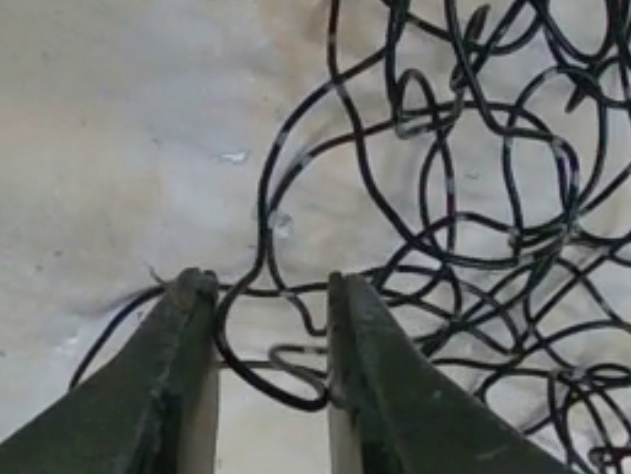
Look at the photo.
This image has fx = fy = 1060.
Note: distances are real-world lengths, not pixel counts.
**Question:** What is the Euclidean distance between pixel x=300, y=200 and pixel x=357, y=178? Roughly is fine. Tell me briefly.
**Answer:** Roughly 1 cm.

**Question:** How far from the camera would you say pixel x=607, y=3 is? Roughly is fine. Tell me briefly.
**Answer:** 19 cm.

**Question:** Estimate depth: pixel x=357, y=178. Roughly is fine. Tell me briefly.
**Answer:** Depth: 20 cm.

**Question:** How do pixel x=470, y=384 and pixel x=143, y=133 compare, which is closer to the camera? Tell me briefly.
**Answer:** Should be pixel x=470, y=384.

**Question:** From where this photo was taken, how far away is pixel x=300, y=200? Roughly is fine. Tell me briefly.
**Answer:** Roughly 20 cm.

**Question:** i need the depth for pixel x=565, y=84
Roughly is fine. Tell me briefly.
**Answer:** That's 20 cm.

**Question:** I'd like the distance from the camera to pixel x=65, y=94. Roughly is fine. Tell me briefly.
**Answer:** Roughly 18 cm from the viewpoint.

